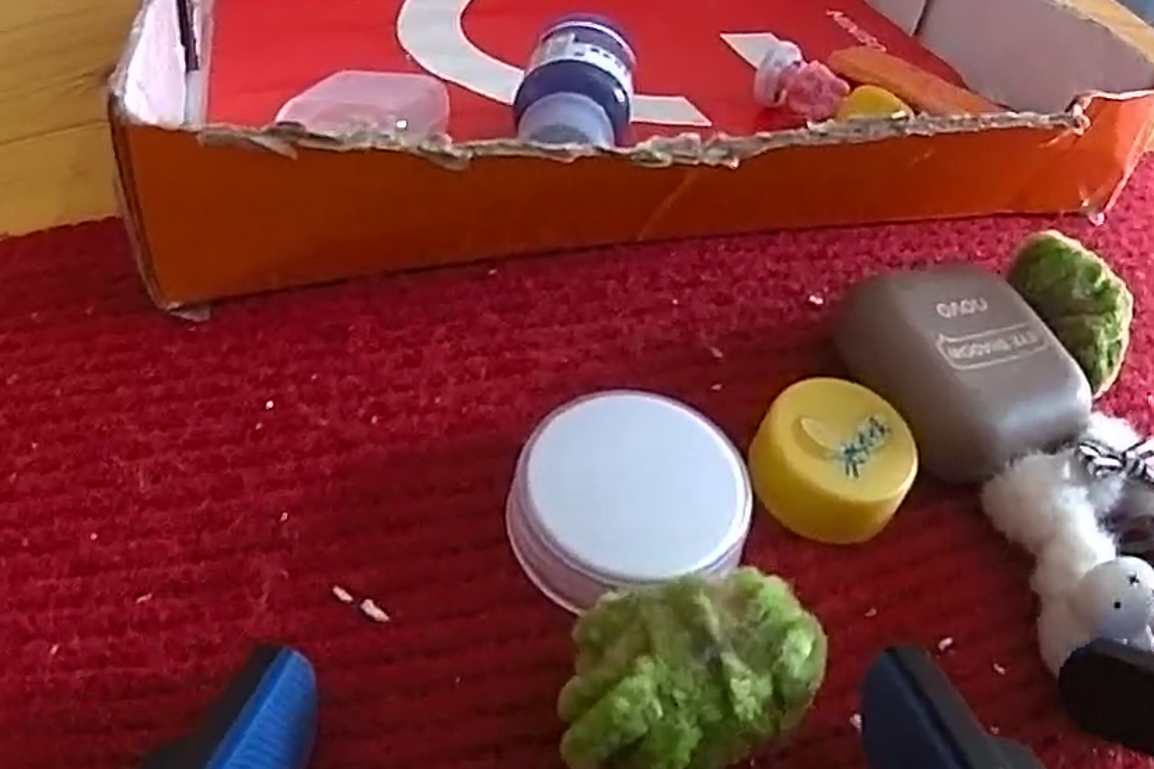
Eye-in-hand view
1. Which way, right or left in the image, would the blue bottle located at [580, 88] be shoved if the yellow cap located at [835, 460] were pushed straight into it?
left
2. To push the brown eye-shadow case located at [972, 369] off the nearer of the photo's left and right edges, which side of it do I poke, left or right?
left
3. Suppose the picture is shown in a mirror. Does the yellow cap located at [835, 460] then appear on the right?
no
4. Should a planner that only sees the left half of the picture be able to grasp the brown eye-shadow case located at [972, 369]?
no
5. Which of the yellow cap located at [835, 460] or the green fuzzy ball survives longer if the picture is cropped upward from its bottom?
the yellow cap
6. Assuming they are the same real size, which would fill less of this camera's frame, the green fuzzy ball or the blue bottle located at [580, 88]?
the blue bottle
